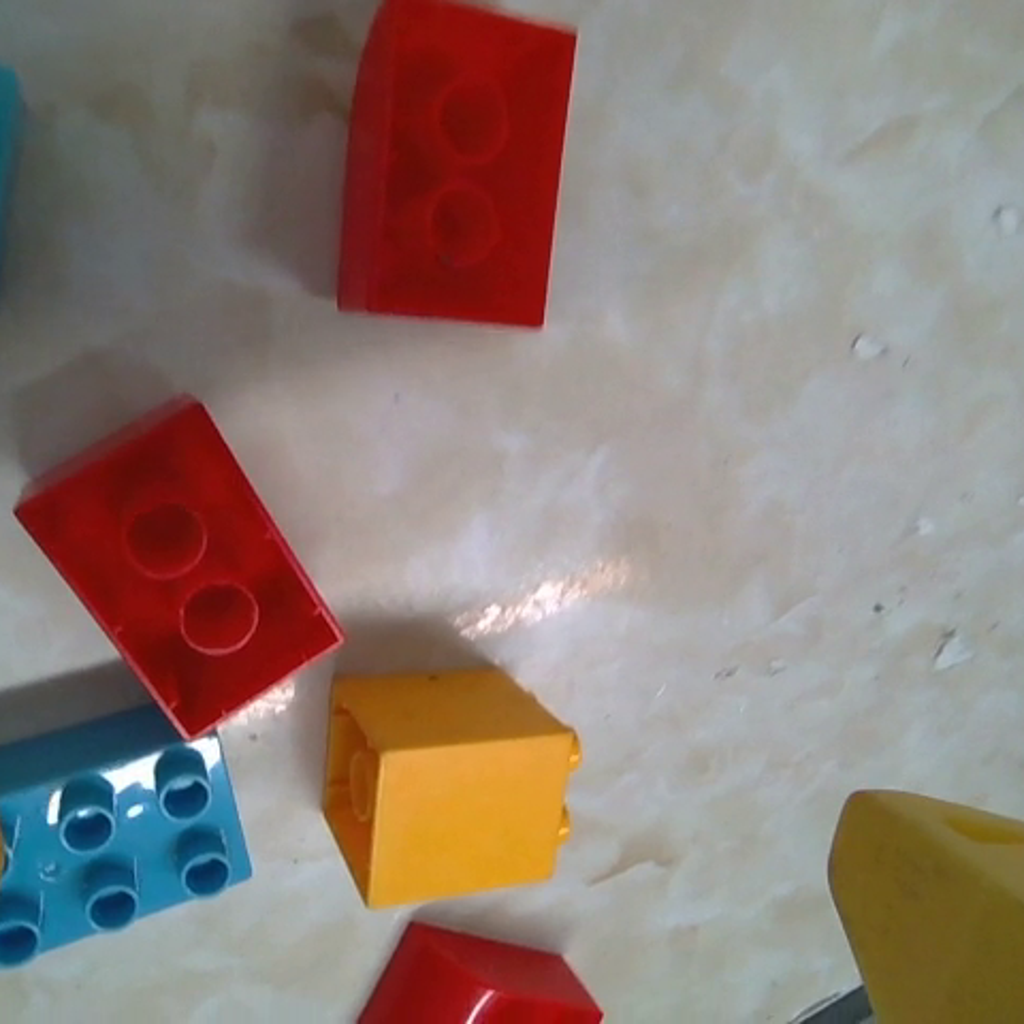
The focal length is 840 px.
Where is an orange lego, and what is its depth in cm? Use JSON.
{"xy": [451, 766], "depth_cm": 14.9}
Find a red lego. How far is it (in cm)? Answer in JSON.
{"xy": [152, 523], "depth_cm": 13.1}
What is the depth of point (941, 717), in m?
0.242
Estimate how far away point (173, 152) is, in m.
0.139
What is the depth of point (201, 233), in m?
0.144
